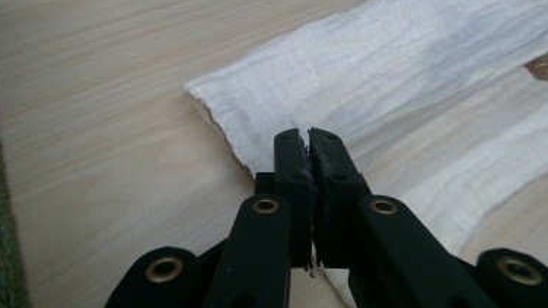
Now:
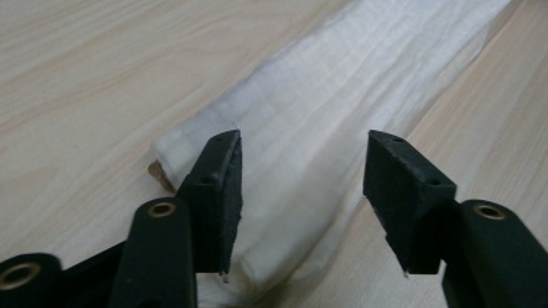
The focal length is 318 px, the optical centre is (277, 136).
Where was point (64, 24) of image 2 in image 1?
[223, 46]
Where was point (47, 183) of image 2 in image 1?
[201, 170]
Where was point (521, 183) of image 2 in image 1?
out of view
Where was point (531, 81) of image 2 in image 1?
out of view
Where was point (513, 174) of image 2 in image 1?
out of view
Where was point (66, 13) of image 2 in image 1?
[224, 38]
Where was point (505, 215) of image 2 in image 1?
on the gripper
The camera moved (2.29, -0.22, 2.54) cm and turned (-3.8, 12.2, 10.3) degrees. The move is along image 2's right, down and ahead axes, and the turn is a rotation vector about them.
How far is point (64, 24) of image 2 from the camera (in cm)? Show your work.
In image 1: (223, 46)
Lens distortion: small
Corrected for the turn = (223, 46) rotated by (3.8, -12.2, -10.3) degrees = (129, 34)
Parallax in x = 129 - 64 = 65 px
Pixels from centre = 129 - 277 = -148 px
Depth = (focal length · move right - pixels from centre · move ahead) / parallax = (318 · 2.29 - (-148) · 2.54) / 65 = (728.22 - (-375.92)) / 65 = 1104.14 / 65 = 17.0 cm
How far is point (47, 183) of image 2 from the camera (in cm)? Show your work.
In image 1: (201, 170)
Lens distortion: small
Corrected for the turn = (201, 170) rotated by (3.8, -12.2, -10.3) degrees = (132, 171)
Parallax in x = 132 - 47 = 85 px
Pixels from centre = 132 - 277 = -145 px
Depth = (focal length · move right - pixels from centre · move ahead) / parallax = (318 · 2.29 - (-145) · 2.54) / 85 = (728.22 - (-368.3)) / 85 = 1096.52 / 85 = 12.9 cm
